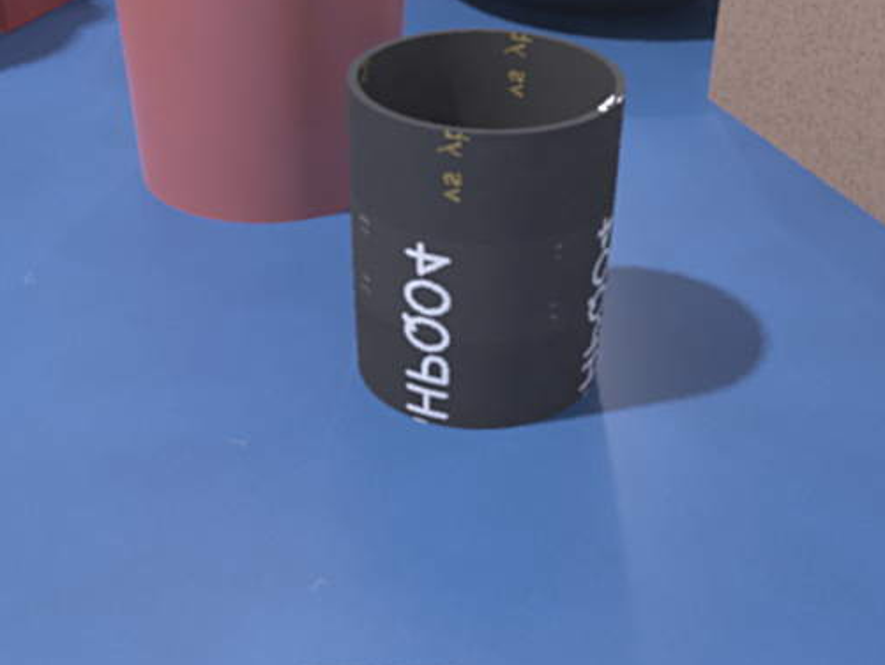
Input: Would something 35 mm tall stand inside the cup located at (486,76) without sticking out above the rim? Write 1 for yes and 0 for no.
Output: 1
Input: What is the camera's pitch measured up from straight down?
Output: 58 degrees.
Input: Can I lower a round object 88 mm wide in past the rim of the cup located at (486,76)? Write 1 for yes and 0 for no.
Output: 0
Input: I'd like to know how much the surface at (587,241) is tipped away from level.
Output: 89 degrees.
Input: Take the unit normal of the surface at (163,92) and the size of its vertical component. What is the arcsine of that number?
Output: 2 degrees.
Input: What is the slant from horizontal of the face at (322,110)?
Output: 88 degrees.
